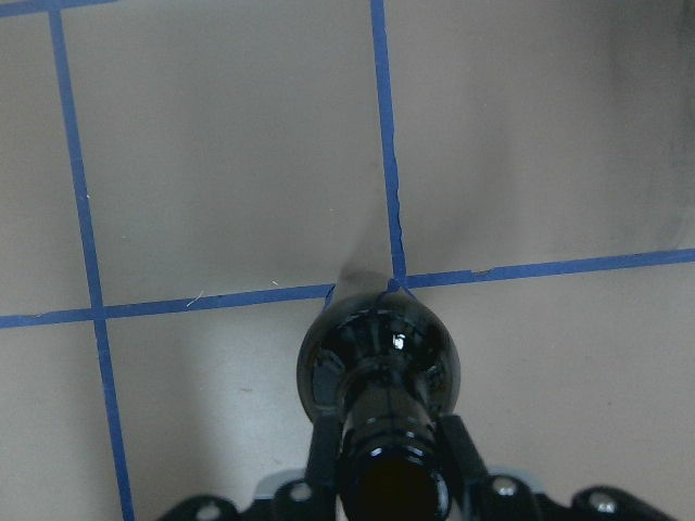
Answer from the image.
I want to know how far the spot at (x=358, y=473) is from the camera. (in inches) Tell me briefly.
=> About 5.4 inches.
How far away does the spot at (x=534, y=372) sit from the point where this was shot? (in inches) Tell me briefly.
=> About 15.3 inches from the camera.
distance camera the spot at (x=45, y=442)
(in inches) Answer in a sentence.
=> It's 16.2 inches away.
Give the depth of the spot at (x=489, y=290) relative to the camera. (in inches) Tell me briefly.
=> Roughly 15.1 inches.
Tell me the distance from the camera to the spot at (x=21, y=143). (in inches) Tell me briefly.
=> Somewhere near 15.3 inches.
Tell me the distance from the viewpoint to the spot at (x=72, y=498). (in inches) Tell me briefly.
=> Close to 16.4 inches.
